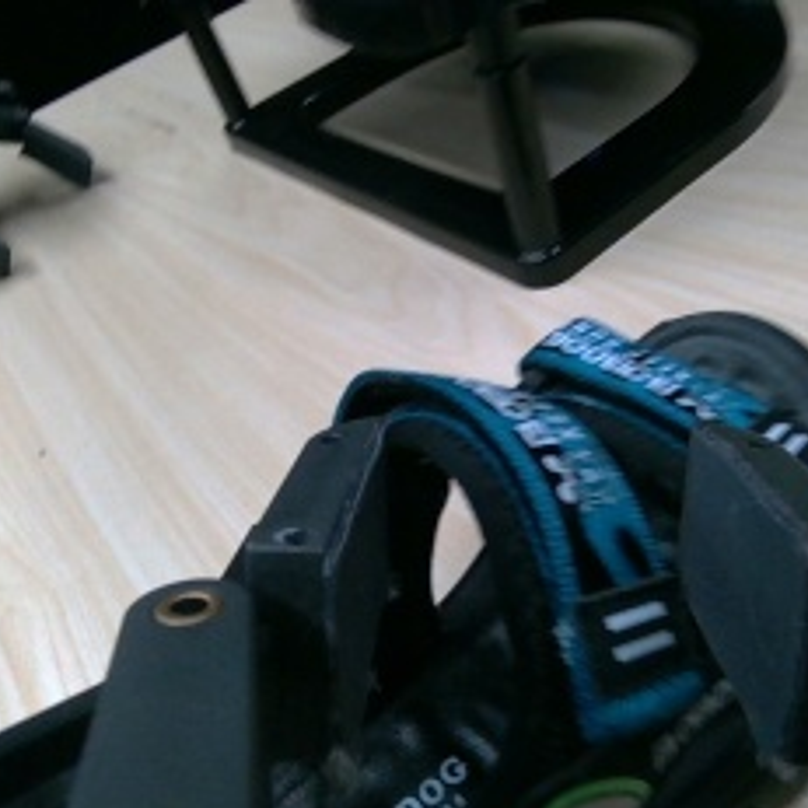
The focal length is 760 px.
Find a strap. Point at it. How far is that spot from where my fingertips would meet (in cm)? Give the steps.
Where the fingertips would meet: pixel (520, 463), depth ≈ 11.2 cm
Strap: pixel (603, 571), depth ≈ 9.9 cm
Forward = object depth − fingertip depth = 9.9 − 11.2 = -1.3 cm
Right of the fingertips ≈ 1.0 cm
Down from the fingertips ≈ 1.3 cm
Distance = √(forward² + right² + down²) = √((-1.3)² + 1.0² + 1.3²) = 2.1 cm
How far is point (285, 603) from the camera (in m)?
0.069
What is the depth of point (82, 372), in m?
0.313
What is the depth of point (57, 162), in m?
0.437
